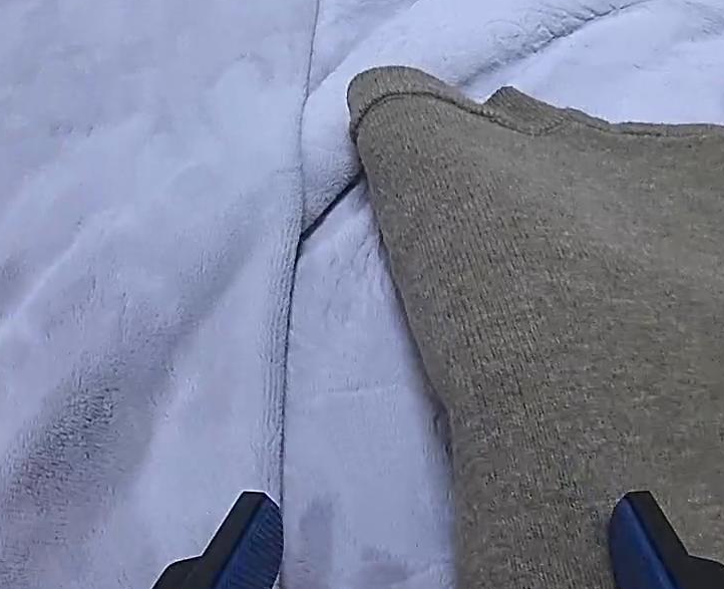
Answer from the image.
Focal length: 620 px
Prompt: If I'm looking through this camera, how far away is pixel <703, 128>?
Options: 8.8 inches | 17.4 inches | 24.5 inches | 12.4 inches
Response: 8.8 inches

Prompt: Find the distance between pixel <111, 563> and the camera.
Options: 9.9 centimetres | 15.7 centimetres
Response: 15.7 centimetres

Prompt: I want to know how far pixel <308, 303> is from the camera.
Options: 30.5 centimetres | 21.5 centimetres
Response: 21.5 centimetres

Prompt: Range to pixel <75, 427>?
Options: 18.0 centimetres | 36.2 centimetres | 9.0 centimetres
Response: 18.0 centimetres

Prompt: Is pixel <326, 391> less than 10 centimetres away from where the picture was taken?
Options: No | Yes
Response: No

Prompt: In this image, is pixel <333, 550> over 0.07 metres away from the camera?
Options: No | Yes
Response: Yes

